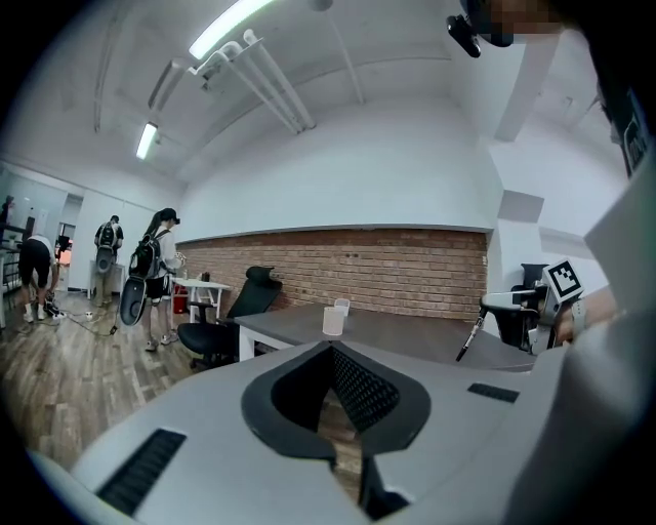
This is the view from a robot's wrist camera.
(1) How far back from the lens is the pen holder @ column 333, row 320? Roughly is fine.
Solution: About 0.60 metres
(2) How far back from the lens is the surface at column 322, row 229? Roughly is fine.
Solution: About 1.39 metres
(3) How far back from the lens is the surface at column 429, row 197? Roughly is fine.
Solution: About 1.02 metres
